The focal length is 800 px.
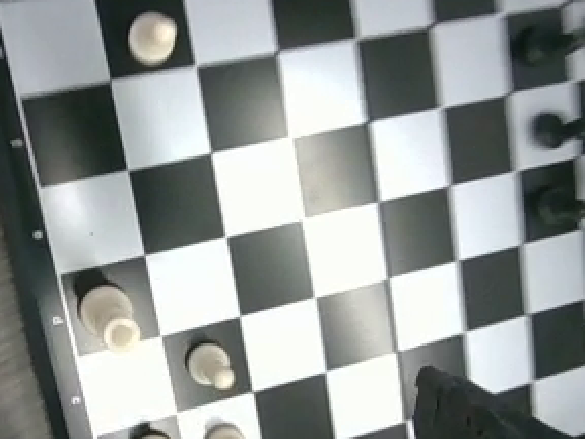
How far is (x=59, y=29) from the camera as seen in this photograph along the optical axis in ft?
0.889

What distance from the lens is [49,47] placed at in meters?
0.270

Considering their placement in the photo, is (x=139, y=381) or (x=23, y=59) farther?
(x=139, y=381)

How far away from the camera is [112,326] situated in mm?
272

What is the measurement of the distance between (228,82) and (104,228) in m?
0.070

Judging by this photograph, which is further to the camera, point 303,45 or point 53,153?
point 303,45

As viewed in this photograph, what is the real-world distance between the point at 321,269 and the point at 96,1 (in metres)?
0.130

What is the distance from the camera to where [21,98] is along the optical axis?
268 millimetres

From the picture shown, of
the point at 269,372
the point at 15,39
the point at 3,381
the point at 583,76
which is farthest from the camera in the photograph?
the point at 583,76

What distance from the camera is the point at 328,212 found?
0.314 metres

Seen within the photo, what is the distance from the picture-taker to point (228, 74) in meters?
0.294

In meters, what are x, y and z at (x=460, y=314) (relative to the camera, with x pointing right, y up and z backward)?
(0.070, -0.040, -0.342)

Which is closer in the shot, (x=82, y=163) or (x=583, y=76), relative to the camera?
(x=82, y=163)

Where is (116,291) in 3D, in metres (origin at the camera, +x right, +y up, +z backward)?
(-0.063, -0.026, -0.282)

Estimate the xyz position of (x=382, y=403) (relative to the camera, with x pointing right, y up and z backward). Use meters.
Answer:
(0.037, -0.077, -0.333)

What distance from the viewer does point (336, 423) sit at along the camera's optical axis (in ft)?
1.070

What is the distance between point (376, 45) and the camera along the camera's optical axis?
31.4 centimetres

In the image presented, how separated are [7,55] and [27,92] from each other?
1.4 centimetres

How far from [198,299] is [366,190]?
0.260 feet

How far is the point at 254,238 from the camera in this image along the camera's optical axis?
0.304m

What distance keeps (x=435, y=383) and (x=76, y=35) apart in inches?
7.47

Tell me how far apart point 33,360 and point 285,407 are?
0.101 meters

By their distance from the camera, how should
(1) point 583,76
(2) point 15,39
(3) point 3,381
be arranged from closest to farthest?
(2) point 15,39, (3) point 3,381, (1) point 583,76
